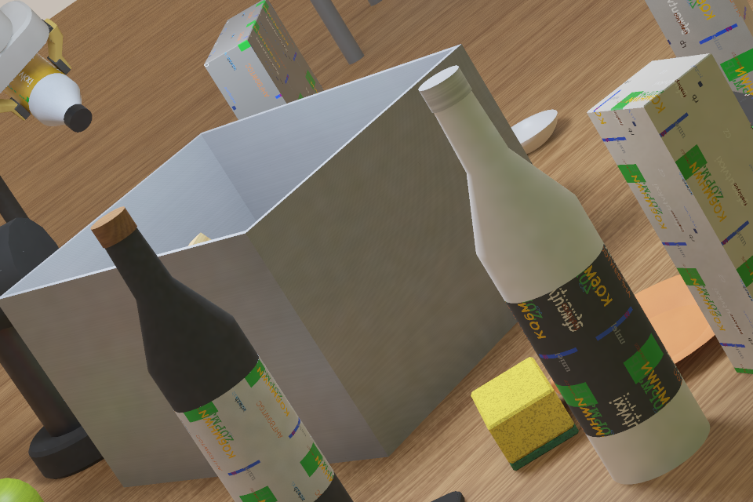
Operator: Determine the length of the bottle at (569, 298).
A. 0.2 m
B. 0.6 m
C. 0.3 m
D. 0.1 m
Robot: C
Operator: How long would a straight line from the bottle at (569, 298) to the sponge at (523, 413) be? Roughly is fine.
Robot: 0.2 m
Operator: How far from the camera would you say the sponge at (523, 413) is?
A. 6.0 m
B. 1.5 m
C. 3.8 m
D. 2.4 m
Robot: B
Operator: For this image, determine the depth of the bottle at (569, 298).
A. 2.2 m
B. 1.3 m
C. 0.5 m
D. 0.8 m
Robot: B
